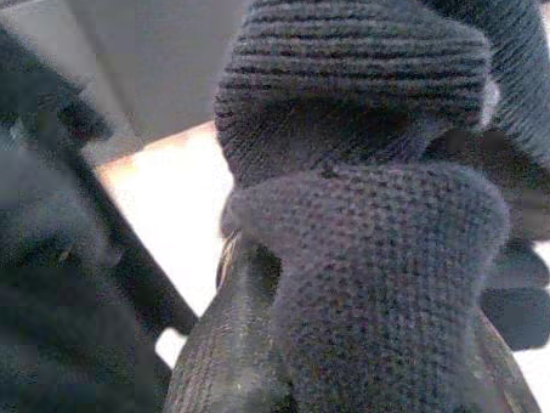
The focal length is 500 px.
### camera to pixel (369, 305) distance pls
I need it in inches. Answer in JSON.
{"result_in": 2.1}

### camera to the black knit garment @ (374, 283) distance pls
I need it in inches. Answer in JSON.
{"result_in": 2.1}

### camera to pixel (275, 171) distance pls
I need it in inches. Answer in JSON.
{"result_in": 2.7}

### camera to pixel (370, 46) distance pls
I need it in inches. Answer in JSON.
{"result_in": 2.2}

